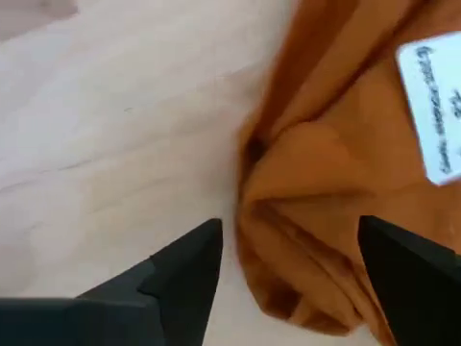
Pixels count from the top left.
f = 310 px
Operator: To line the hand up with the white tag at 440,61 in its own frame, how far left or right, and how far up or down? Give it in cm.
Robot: 5.3 cm to the right and 5.6 cm up
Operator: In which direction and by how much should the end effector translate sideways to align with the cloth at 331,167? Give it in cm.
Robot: 1.5 cm to the right
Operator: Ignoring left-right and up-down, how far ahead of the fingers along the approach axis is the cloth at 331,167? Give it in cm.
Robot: 1.3 cm
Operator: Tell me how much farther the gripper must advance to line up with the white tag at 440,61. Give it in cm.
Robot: 2.2 cm
